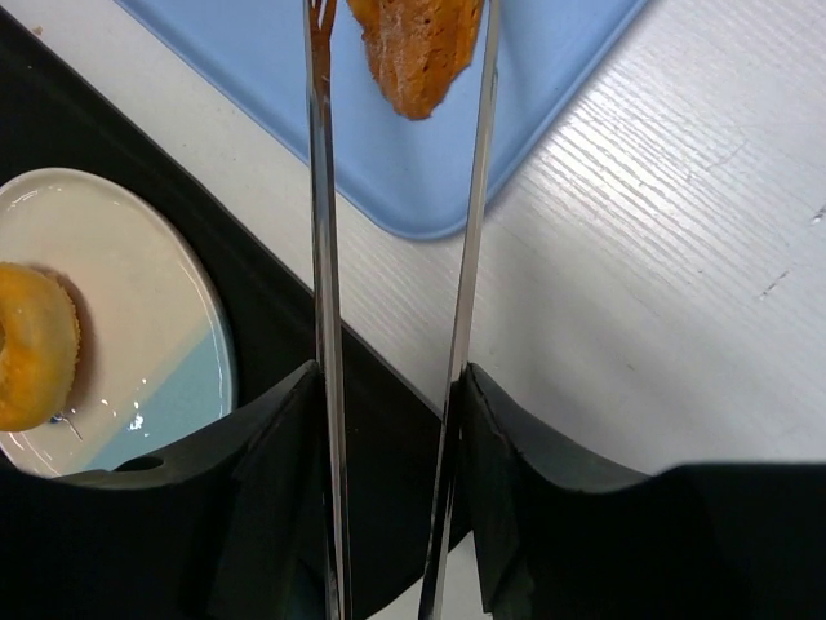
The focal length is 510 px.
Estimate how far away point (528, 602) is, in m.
0.073
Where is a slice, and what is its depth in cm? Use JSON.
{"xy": [420, 41], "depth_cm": 20.9}
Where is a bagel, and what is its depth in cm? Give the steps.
Position in the image: (39, 317)
Opposite edges: (40, 273), (40, 424)
Size in the image = 424 - 273 = 151 px
True size ≈ 8.1 cm
Distance from the camera = focal length × true size / size in the image = 510 × 8.1 / 151 = 27.4 cm
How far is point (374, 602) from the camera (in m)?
0.261
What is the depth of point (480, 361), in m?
0.233
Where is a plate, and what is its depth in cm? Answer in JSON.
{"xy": [152, 381], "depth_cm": 27.7}
